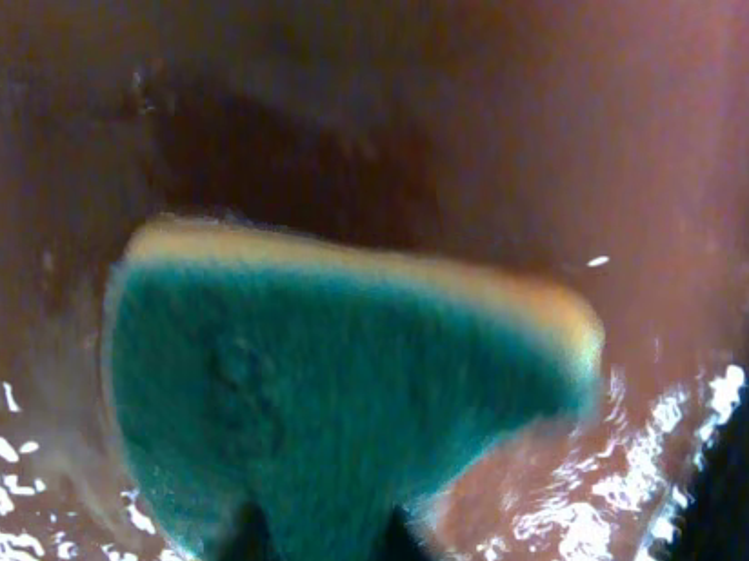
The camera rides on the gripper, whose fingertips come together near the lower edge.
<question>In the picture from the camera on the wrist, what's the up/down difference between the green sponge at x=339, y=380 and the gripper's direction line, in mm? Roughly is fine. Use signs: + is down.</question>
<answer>-31</answer>
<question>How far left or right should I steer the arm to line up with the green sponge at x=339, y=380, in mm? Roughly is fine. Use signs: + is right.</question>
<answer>+3</answer>
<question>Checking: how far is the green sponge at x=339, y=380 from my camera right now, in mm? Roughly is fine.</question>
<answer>80</answer>
